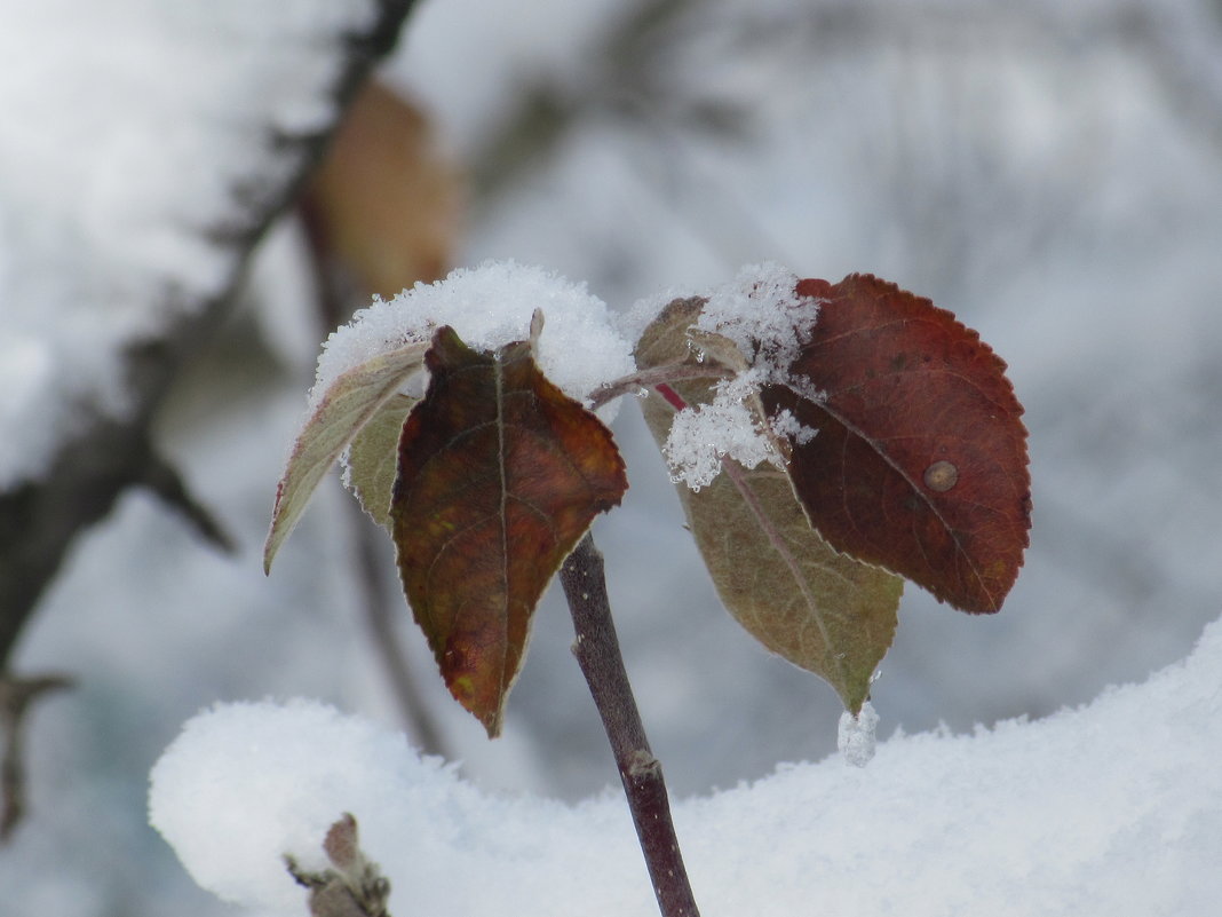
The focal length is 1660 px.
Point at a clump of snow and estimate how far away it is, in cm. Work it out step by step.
Pixel: (491, 326)
Endpoints: (338, 329), (631, 344)
Apparent size = √((631 − 338)² + (344 − 329)²) = 293 px
Actual size ≈ 4.0 cm
Distance = focal length × actual size ÷ apparent size = 1660 × 4.0 ÷ 293 = 22.7 cm
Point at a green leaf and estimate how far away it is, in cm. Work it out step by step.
Pixel: (772, 542)
Endpoints: (644, 333), (864, 700)
Apparent size = √((864 − 644)² + (700 − 333)²) = 428 px
Actual size ≈ 6.0 cm
Distance = focal length × actual size ÷ apparent size = 1660 × 6.0 ÷ 428 = 23.3 cm
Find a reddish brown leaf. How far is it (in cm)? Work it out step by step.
Pixel: (494, 507)
Endpoints: (468, 709), (513, 346)
Apparent size = √((513 − 468)² + (709 − 346)²) = 366 px
Actual size ≈ 4.5 cm
Distance = focal length × actual size ÷ apparent size = 1660 × 4.5 ÷ 366 = 20.4 cm
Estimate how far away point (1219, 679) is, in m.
0.250
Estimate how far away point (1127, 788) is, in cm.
24.5
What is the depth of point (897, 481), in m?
0.213
